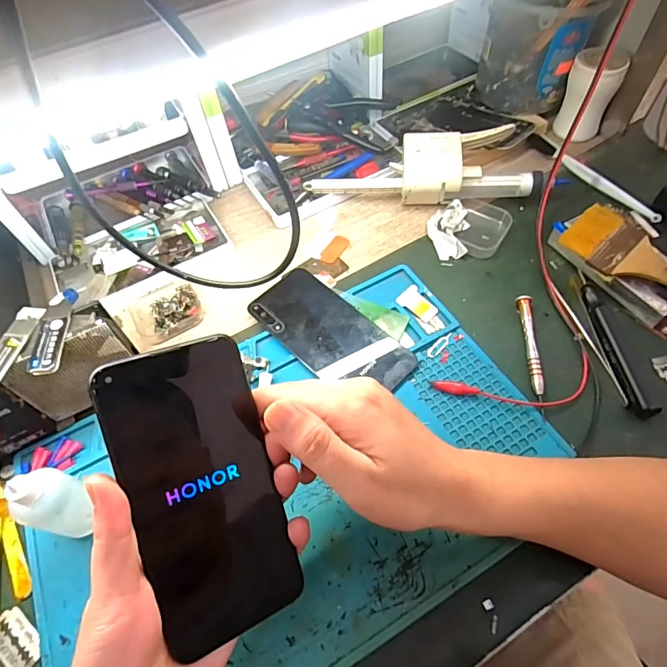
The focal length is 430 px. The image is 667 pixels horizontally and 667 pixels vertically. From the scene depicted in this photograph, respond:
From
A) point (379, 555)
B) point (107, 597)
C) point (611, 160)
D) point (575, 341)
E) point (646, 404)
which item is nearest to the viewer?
point (107, 597)

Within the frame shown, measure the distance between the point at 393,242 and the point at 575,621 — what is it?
1.486 ft

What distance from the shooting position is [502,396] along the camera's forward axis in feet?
1.148

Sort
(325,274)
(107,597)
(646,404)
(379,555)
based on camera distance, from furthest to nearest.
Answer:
(325,274) → (646,404) → (379,555) → (107,597)

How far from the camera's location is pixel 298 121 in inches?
20.35

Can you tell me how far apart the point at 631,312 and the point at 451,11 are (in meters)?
0.500

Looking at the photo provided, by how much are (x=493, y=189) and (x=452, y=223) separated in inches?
2.49

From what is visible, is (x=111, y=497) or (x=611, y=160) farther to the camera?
(x=611, y=160)

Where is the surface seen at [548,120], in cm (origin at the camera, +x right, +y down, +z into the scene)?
(26.2, -25.9, 52.5)

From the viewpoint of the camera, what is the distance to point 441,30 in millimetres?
626

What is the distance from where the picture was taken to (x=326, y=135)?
1.737ft

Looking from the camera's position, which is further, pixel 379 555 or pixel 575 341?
pixel 575 341

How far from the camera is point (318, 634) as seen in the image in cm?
27.2

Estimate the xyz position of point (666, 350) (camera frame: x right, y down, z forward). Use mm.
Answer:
(281, 14, 363)

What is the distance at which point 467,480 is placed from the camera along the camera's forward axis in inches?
9.31

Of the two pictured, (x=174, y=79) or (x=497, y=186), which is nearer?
(x=174, y=79)

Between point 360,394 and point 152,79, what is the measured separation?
36.5 cm

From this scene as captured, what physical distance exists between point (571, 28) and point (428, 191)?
227 mm

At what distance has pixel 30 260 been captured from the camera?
1.527 feet

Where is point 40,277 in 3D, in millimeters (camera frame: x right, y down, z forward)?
(-312, -59, 459)

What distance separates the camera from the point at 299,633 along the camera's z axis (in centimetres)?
27.3

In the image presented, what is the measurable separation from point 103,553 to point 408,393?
23.7 cm

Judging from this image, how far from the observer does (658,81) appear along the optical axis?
18.16 inches
